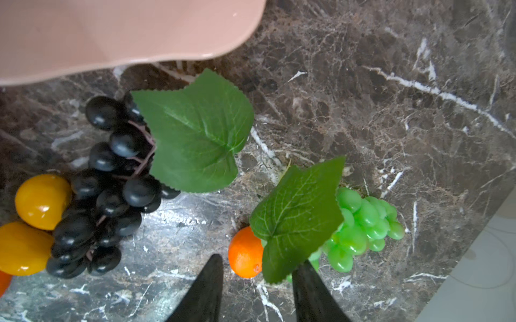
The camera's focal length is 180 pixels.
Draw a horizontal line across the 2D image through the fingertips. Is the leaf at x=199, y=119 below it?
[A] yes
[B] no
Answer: B
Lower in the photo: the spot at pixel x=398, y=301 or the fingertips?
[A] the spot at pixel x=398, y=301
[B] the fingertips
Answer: A
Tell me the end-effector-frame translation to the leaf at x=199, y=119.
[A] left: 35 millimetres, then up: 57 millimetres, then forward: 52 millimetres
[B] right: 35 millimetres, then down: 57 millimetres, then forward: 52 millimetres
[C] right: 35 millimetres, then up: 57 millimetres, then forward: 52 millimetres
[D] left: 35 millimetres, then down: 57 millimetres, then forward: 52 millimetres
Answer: A
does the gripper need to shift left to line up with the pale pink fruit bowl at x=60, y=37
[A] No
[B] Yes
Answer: B
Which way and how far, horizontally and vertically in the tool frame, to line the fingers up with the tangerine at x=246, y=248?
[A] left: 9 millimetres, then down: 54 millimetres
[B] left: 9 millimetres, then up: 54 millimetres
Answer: A
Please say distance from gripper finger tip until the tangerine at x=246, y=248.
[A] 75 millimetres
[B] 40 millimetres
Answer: A
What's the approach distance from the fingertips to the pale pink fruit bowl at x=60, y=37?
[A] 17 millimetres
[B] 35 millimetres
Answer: B
